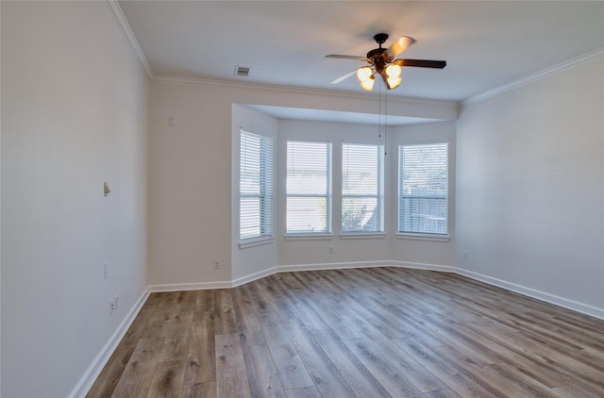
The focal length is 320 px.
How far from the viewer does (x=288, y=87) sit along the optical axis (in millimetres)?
4613

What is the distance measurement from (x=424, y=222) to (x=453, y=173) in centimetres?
96

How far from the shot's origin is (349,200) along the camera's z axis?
5758 millimetres

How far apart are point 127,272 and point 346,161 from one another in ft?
12.6

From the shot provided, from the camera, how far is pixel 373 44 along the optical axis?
10.7ft

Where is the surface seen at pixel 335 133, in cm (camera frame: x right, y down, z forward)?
(59, -115, 562)

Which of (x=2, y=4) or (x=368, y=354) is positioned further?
(x=368, y=354)

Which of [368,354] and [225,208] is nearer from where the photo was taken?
[368,354]

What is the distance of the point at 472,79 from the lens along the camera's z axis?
4270 mm

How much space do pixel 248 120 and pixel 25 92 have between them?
337cm

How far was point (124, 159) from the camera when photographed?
9.93ft

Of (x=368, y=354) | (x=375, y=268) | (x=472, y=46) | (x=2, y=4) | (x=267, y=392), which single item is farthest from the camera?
(x=375, y=268)

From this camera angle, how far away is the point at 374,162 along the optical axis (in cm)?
588

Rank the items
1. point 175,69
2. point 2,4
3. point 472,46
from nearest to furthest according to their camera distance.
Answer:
point 2,4 < point 472,46 < point 175,69

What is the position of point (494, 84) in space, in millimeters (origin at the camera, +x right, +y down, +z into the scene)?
(2646, -1580, 4438)

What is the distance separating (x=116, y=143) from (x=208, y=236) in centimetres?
188

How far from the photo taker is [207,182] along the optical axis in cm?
434

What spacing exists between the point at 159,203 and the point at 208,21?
2.35m

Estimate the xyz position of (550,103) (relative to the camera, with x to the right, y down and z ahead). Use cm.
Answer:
(305, -117, 394)

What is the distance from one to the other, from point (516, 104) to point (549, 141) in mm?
725

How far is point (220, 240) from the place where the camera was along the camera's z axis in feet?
14.4

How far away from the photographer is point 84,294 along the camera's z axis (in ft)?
6.82

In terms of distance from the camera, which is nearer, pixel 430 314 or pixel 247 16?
pixel 247 16
